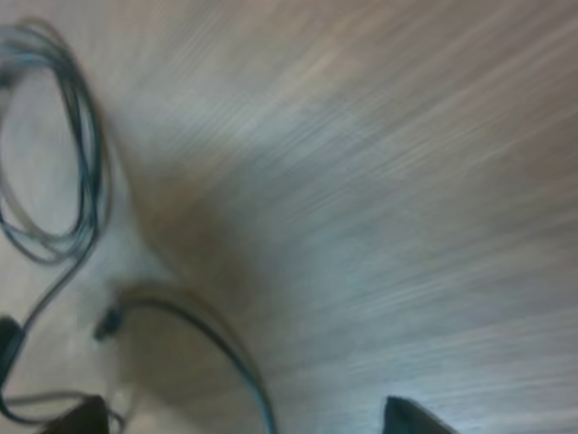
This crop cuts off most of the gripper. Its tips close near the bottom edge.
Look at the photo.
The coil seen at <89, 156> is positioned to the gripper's left.
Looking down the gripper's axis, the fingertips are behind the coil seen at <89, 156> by 0.156 metres.
